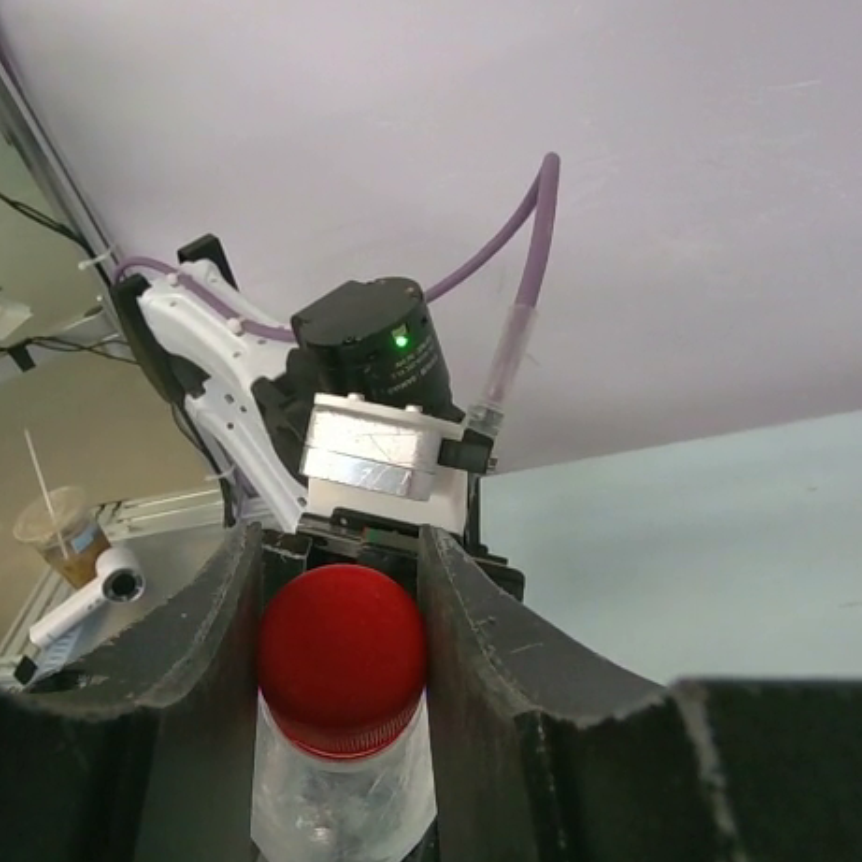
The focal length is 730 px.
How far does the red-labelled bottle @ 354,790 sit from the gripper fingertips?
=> about 3.1 inches
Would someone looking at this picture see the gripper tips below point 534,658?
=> no
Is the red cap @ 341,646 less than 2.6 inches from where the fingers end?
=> yes
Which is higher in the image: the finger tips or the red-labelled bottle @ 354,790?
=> the finger tips
